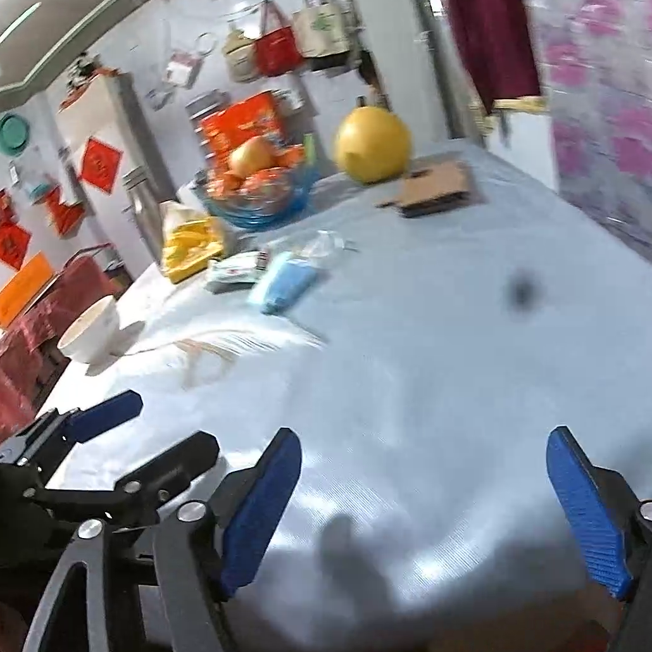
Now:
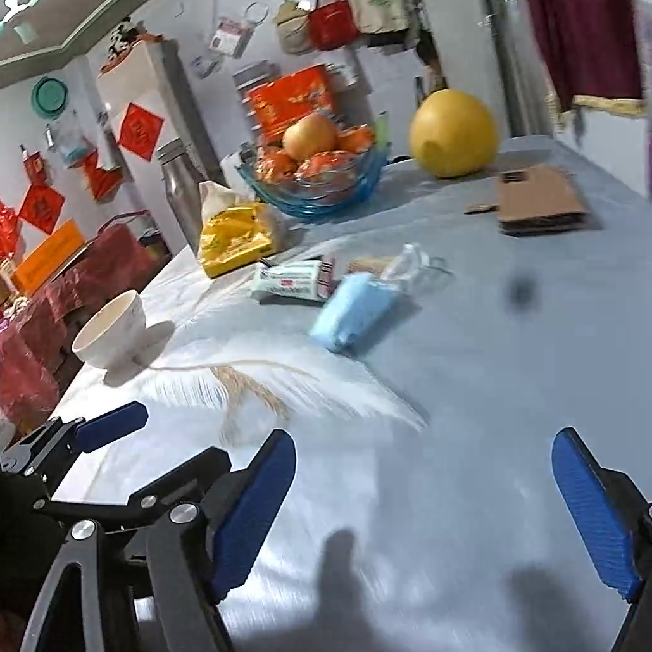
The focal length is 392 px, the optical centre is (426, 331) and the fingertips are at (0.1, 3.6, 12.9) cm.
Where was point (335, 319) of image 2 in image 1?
[266, 288]
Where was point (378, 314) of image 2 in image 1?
[299, 283]
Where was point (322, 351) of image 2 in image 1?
[258, 314]
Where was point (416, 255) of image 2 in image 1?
[329, 239]
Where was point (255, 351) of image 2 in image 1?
[209, 325]
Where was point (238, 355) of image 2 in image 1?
[196, 330]
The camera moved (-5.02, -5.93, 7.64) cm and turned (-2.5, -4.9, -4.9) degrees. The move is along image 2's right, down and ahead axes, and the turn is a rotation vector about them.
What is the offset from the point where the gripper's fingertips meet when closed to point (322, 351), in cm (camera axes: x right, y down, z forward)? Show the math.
Match in image 1: (258, 314)
Lens distortion: small
Without the rotation = (258, 314) rotated by (2.5, 4.9, 4.9) degrees = (299, 285)
Shift in y = 285 - 351 = -66 px
Pixels from centre = 285 - 331 = -46 px
Depth = (focal length * move down - pixels from centre * move ahead) / shift = (392 * (-5.93) - (-46) * 7.64) / (-66) = (-2324.56 - (-351.44)) / (-66) = -1973.12 / (-66) = 29.9 cm
Right of the camera ~ -8.1 cm
Down from the camera ~ 1.5 cm
From the fingertips = (right, down, depth) - fingertips = (-8.1, 1.5, 29.9) - (0.1, 3.6, 12.9) = (-8.2, -2.1, 17.0) cm
If I closed now, would that point be between the fingertips? no
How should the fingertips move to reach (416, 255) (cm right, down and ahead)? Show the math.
Match in image 1: (329, 239)
Lens distortion: too large to triangulate
Depth by eye ~ 35.4 cm
Right of the camera ~ -1.0 cm
Down from the camera ~ -7.0 cm
From the fingertips = (right, down, depth) - fingertips = (-1.0, -7.0, 35.4) - (0.1, 3.6, 12.9) = (-1.1, -10.6, 22.5) cm
If I closed now, would that point be between the fingertips? no
